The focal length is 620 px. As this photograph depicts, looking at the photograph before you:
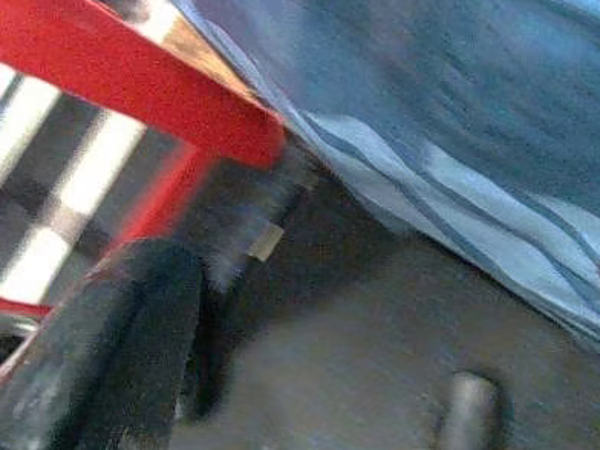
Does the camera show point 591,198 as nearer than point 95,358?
No

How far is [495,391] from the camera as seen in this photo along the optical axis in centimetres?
60.4

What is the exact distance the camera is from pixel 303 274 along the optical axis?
677 millimetres

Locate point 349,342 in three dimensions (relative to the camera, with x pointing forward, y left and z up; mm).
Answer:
(657, -53, -125)

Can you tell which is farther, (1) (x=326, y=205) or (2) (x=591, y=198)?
(1) (x=326, y=205)

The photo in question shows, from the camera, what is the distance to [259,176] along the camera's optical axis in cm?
69.9

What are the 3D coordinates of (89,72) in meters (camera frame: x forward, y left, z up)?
(0.440, 0.148, 0.107)

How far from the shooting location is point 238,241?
0.70 m

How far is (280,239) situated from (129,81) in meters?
0.27

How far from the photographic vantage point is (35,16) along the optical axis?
38.3 cm

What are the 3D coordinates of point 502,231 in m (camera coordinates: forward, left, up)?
(0.338, -0.112, -0.004)

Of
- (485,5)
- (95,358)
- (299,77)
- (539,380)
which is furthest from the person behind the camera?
(539,380)

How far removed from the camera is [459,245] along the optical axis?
0.39 m

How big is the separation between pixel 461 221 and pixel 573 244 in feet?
0.23

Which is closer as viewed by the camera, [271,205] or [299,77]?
[299,77]

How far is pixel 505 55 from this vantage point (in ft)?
0.63

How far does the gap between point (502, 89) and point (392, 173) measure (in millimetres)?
143

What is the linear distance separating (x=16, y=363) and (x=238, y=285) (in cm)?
63.6

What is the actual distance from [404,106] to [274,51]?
8.8 cm

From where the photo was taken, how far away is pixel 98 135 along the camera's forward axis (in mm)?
762

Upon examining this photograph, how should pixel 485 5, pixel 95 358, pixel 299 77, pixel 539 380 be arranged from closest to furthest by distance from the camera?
pixel 95 358, pixel 485 5, pixel 299 77, pixel 539 380

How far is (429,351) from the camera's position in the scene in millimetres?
633

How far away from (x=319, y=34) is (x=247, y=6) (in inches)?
2.27
